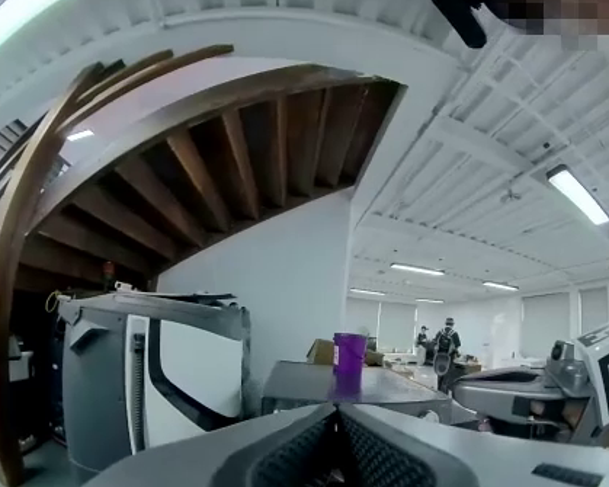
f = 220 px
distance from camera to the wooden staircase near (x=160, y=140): 91.1 centimeters
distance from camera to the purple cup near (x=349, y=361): 84.0 centimeters
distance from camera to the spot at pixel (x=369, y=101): 141.9 centimeters
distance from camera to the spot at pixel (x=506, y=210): 203.9 centimeters
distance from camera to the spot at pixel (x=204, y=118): 94.8 centimeters
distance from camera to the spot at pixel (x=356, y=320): 520.7 centimeters
